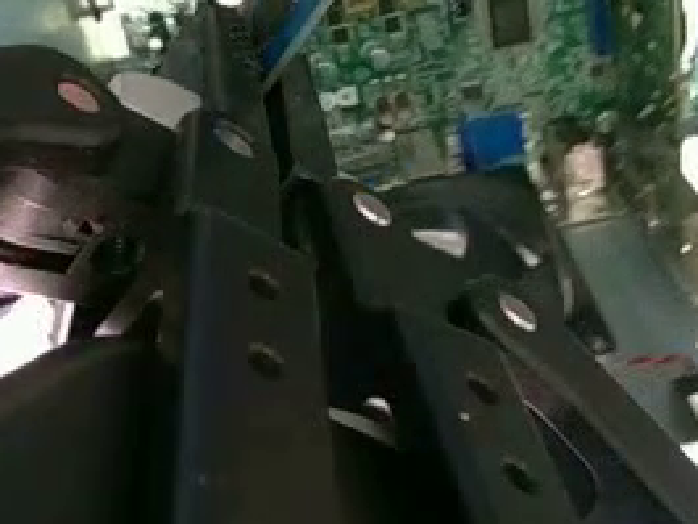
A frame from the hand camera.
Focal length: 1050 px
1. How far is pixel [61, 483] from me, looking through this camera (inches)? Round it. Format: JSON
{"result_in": 3}
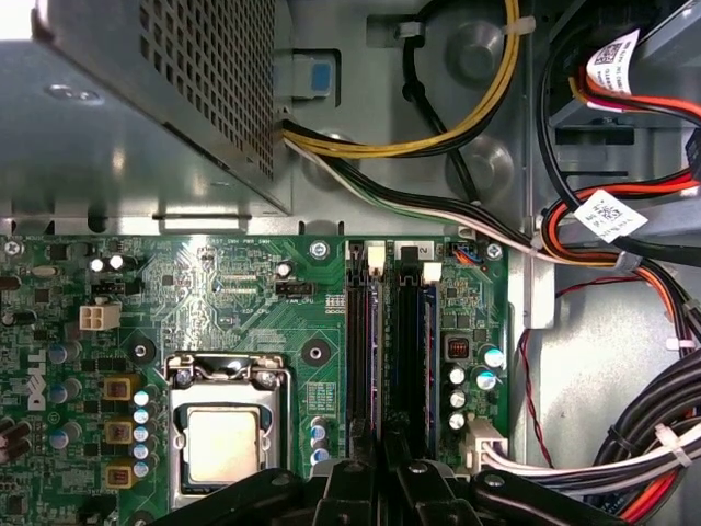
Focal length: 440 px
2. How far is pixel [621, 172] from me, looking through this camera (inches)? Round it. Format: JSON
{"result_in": 7}
